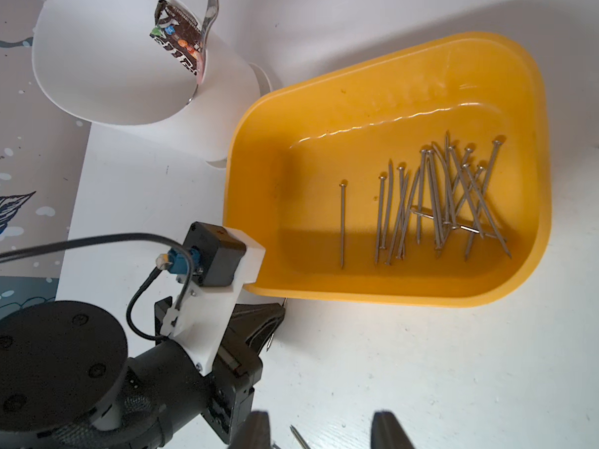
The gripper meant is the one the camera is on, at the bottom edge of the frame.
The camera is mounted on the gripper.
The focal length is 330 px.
Which way is the white cup from the gripper, left or right?
A. left
B. right
=> A
How much reach is still needed along the approach axis to get level with the white cup?
A. 123 mm
B. 273 mm
C. 183 mm
=> B
